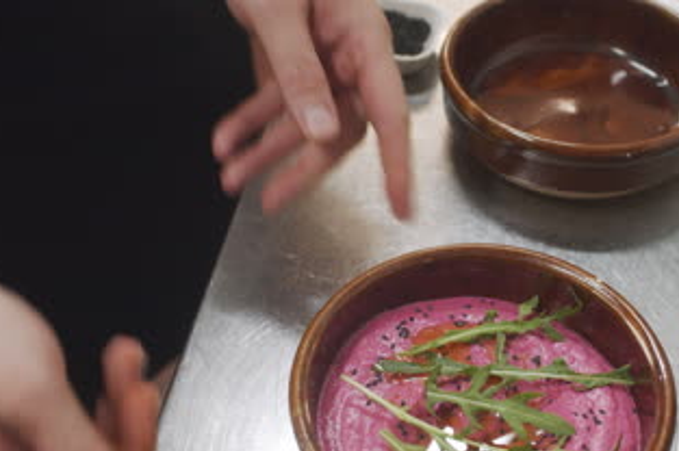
Q: I'd like the distance from the camera to the pink beet dip at (526, 350).
A: Maybe 52.3cm.
